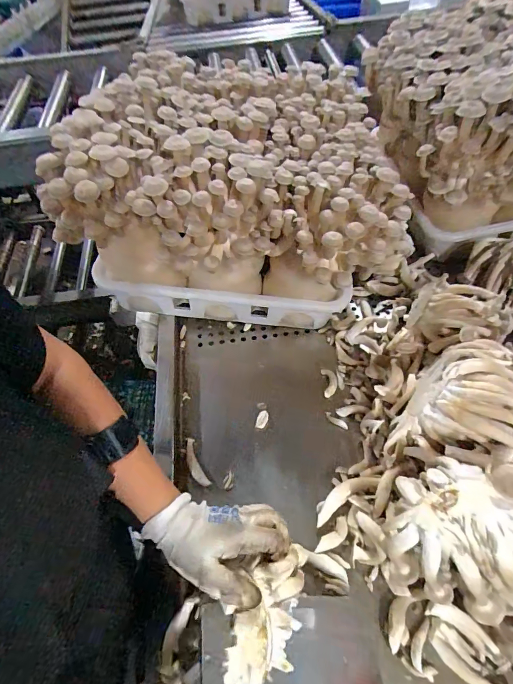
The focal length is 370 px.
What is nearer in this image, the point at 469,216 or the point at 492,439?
the point at 492,439

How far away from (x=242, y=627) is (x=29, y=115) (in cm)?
181.4

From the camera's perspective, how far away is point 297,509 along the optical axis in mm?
507

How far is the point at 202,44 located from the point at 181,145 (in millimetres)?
1350

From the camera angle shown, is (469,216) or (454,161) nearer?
(454,161)

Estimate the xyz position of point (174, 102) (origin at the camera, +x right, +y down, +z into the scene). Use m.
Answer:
(-0.131, -0.383, 0.589)

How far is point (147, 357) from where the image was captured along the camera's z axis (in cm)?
119.8

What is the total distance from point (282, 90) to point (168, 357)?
538 millimetres

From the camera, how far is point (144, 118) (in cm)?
55.0

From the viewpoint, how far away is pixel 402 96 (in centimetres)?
66.8

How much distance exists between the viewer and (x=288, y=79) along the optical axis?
0.640 meters

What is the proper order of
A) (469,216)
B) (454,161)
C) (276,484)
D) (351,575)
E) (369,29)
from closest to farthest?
(351,575) → (276,484) → (454,161) → (469,216) → (369,29)

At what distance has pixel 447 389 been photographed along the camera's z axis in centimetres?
43.8

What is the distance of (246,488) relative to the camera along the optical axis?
0.533 m

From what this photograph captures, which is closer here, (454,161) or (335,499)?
(335,499)

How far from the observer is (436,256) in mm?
740

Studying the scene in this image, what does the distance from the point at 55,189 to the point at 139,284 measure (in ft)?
0.607

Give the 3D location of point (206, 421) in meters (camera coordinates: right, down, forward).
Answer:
(-0.082, 0.131, 0.603)

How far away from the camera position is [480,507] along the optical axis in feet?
1.218

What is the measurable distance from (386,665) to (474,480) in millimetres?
228

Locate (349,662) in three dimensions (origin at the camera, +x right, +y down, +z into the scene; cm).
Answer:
(9.3, 32.2, 37.0)

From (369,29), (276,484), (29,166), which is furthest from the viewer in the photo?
(369,29)

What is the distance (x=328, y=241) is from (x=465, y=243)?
40.4cm
